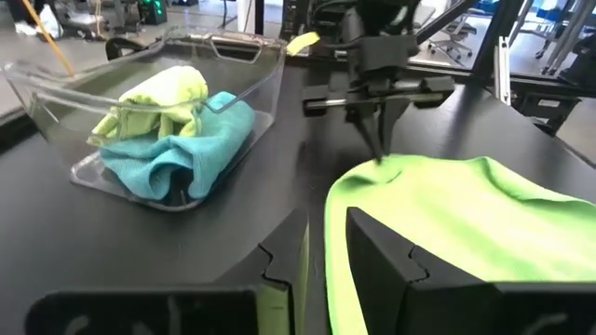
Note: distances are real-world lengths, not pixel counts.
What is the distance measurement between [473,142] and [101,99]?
46.6 cm

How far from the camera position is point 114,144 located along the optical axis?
0.317 m

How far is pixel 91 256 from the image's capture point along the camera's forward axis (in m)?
0.237

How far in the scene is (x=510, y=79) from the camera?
0.702 m

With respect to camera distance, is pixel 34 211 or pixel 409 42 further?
pixel 409 42

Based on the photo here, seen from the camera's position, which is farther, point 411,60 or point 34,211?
point 411,60

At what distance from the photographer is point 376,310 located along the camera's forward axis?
0.076 meters

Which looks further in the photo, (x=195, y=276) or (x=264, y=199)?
(x=264, y=199)

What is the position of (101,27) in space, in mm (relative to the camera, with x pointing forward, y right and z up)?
(3924, -2624, 1886)

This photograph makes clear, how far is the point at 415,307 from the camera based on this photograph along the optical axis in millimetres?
56

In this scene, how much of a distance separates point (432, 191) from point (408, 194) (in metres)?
0.030

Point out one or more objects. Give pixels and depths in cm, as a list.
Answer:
- turquoise towel [201, 140]: 29.7 cm
- pale yellow-green towel [164, 93]: 31.3 cm
- bin [237, 64]: 43.9 cm

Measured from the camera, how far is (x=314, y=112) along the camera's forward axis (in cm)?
40.9

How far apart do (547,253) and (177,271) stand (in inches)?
12.62

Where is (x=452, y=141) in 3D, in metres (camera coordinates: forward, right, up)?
(0.446, 0.225, 0.043)

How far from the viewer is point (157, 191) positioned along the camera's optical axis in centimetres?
28.1

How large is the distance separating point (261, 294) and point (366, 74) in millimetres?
352

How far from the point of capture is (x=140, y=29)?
4213 mm
